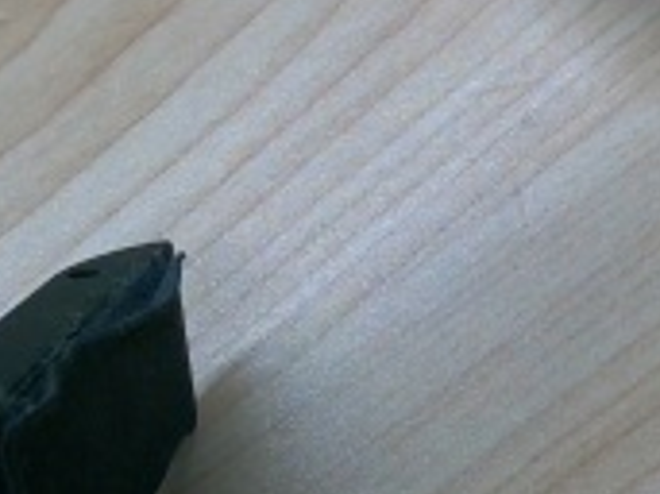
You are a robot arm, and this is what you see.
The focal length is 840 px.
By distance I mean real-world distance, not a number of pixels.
distance from the spot at pixel (218, 218) to the spot at pixel (318, 449) is roughly 3.5 cm
Of the spot at pixel (5, 430) and the spot at pixel (218, 218), the one nearer the lens is the spot at pixel (5, 430).
Of the pair the spot at pixel (318, 449) and the spot at pixel (98, 113), the one farther out is the spot at pixel (98, 113).
The spot at pixel (36, 252) is at a depth of 11.8 cm.
The spot at pixel (36, 252) and the spot at pixel (98, 113) are 2.3 cm apart.
The spot at pixel (221, 133) has a depth from the camera of 12.3 cm.
